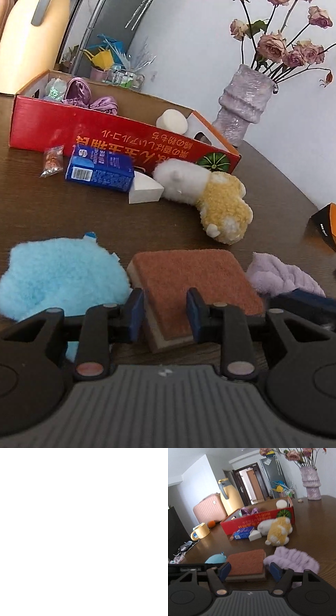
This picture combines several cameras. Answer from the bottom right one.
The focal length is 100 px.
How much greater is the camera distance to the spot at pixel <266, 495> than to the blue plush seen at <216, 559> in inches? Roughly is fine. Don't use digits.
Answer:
One hundred sixty-nine inches.
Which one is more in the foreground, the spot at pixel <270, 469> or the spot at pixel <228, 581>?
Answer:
The spot at pixel <228, 581>.
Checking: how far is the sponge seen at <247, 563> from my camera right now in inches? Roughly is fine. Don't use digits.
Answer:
Eight inches.
